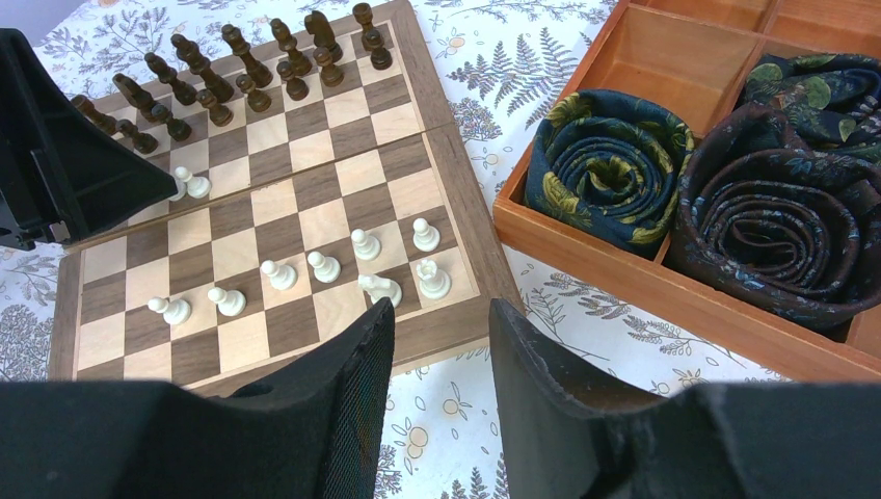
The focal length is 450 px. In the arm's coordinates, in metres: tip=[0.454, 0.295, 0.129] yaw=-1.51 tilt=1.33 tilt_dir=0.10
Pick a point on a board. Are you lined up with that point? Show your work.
Board: pixel (313, 224)
Where the gripper would land if lowered straight down: (478, 378)
Gap right in the image ≈ -0.100 m
Gap up in the image ≈ 0.094 m
Image right, in the arm's axes = (cos(yaw), sin(yaw)) = (cos(-1.51), sin(-1.51)) = (0.061, -0.998)
Image up, in the arm's axes = (-sin(yaw), cos(yaw)) = (0.998, 0.061)
Move = gap right × image right + gap up × image up = -0.100 × (0.061, -0.998) + 0.094 × (0.998, 0.061) = (0.088, 0.106) m
New position = tip + move = (0.454, 0.295) + (0.088, 0.106) = (0.542, 0.401) m
Distance to move = √(0.088² + 0.106²) = 0.138 m
Lined up (within 0.02 m)? 0.138 ≥ 0.02, so no
